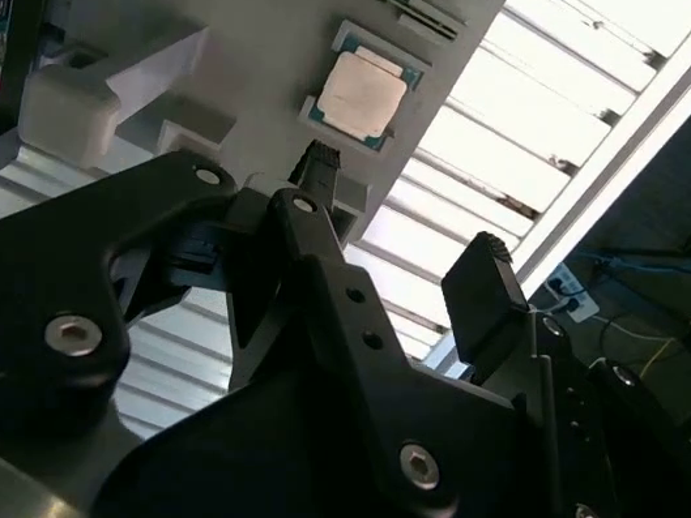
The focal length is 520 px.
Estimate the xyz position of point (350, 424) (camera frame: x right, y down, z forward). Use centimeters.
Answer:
(0.1, 2.2, 6.9)

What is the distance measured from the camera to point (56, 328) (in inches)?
2.58

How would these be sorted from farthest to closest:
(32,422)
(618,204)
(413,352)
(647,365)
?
(647,365) > (618,204) > (413,352) > (32,422)

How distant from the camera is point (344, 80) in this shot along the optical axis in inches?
11.47

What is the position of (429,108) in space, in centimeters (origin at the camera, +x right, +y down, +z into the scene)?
(5.1, -9.2, 31.1)

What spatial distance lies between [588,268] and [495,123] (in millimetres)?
1120

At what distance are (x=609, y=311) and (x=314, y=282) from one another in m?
1.499

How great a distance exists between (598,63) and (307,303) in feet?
0.947

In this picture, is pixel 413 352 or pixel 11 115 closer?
pixel 11 115

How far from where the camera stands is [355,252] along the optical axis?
37.9cm

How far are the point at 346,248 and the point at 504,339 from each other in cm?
25.6

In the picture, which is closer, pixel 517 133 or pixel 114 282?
pixel 114 282

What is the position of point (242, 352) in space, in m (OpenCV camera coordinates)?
(-0.021, 0.019, 0.105)

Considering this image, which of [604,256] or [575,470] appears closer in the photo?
[575,470]

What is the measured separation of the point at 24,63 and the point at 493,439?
33.9 centimetres

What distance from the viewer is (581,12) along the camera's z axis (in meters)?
0.282

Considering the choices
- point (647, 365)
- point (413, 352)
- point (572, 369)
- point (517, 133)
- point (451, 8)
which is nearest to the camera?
point (572, 369)

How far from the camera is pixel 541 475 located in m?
0.076

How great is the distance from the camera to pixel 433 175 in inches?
13.49

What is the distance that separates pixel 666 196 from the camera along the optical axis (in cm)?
118.2

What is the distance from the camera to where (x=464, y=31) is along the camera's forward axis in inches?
10.52

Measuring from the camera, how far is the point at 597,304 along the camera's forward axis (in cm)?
137.8

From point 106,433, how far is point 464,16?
0.284m
